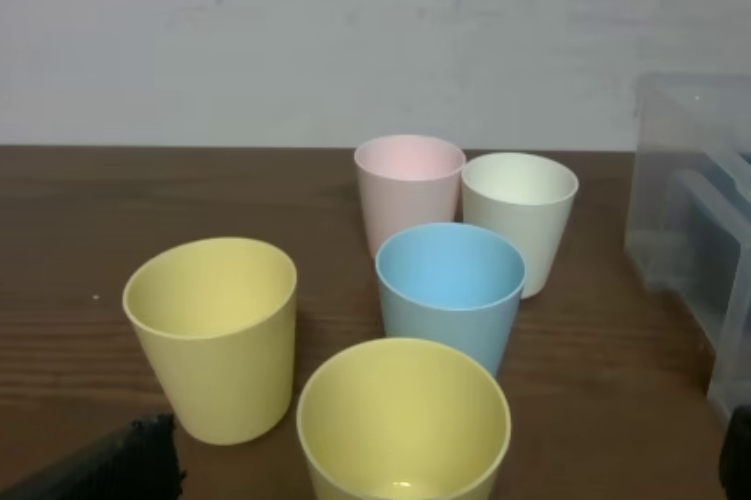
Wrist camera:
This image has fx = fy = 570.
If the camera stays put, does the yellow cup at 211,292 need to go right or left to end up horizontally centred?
right
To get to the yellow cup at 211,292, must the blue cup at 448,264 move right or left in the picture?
left
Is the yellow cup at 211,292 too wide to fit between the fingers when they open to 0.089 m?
No
